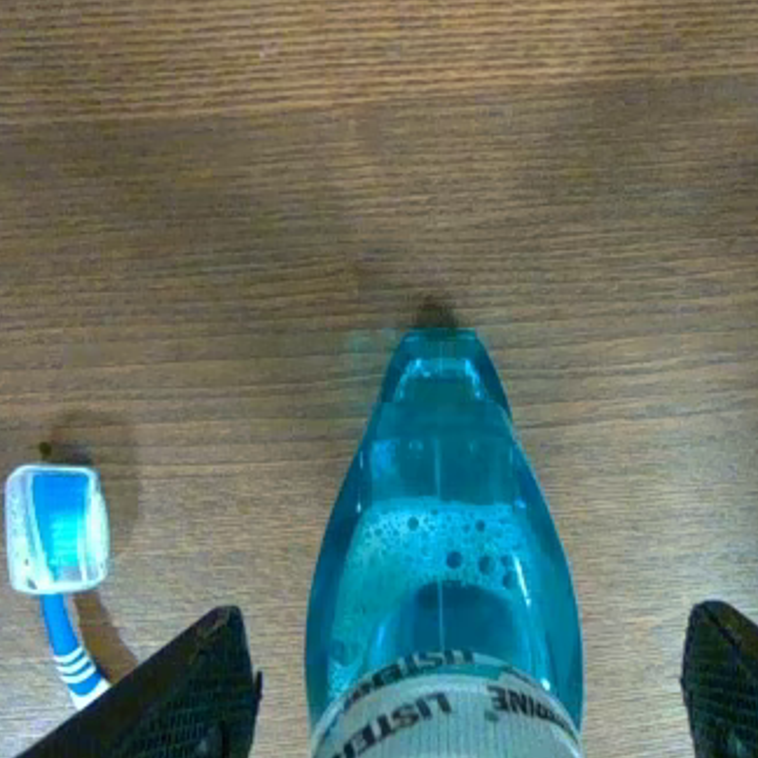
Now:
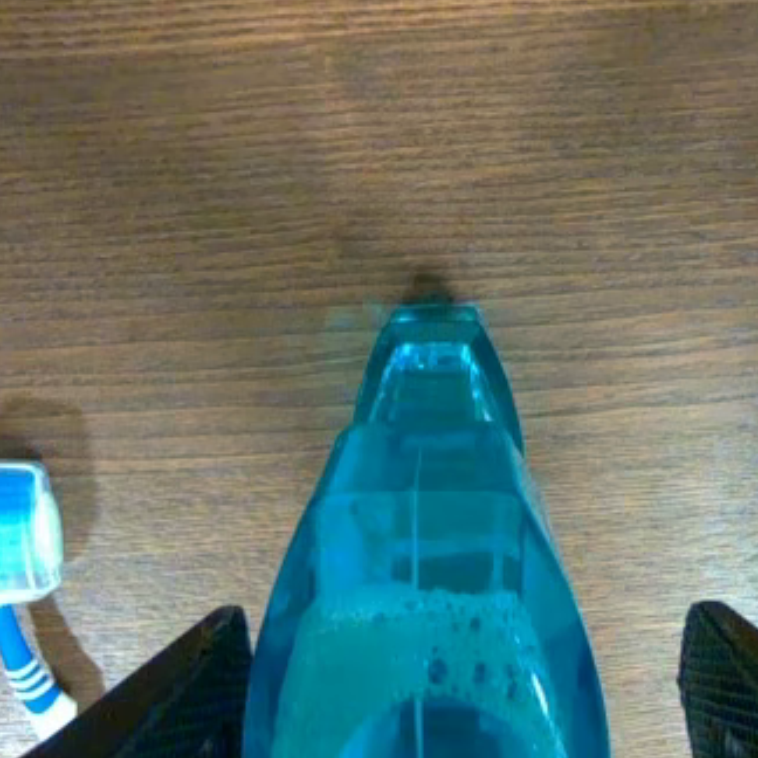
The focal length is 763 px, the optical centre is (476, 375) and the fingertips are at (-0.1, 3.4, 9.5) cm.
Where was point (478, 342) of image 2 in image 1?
[479, 359]
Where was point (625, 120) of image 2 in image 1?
[604, 172]
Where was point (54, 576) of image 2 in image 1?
[102, 570]
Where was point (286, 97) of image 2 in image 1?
[316, 152]
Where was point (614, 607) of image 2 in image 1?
[599, 601]
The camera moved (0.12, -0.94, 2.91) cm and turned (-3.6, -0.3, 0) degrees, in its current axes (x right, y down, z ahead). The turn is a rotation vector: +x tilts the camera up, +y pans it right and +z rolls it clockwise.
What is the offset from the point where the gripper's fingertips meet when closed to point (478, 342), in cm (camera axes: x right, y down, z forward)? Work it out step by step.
In image 1: (479, 359)
Lens distortion: small
With the camera's turn undone = (479, 359) rotated by (3.6, 0.3, 0) degrees = (483, 311)
Parallax in y = 311 - 342 = -31 px
Pixels from centre = 311 - 375 = -64 px
Depth = (focal length * move down - pixels from centre * move ahead) / parallax = (763 * (-0.94) - (-64) * 2.91) / (-31) = (-717.22 - (-186.24)) / (-31) = -530.98 / (-31) = 17.1 cm
Right of the camera = (x - centre x) * depth / focal length = (478 - 476) * 17.1 / 763 = 0.0 cm
Down from the camera = (y - centre y) * depth / focal length = (342 - 375) * 17.1 / 763 = -0.7 cm
Offset = (right, down, depth) - fingertips = (0.0, -0.7, 17.1) - (-0.1, 3.4, 9.5) = (0.1, -4.1, 7.6) cm
Between the fingers? no
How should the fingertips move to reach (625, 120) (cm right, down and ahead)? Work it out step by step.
In image 1: (604, 172)
Lens distortion: small, but the point shifts too little to triangulate reliably
Depth: about 18.6 cm
Right of the camera = (x - centre x) * depth / focal length = (625 - 476) * 18.6 / 763 = 3.6 cm
Down from the camera = (y - centre y) * depth / focal length = (120 - 375) * 18.6 / 763 = -6.2 cm
Offset = (right, down, depth) - fingertips = (3.6, -6.2, 18.6) - (-0.1, 3.4, 9.5) = (3.7, -9.6, 9.1) cm
Between the fingers? no
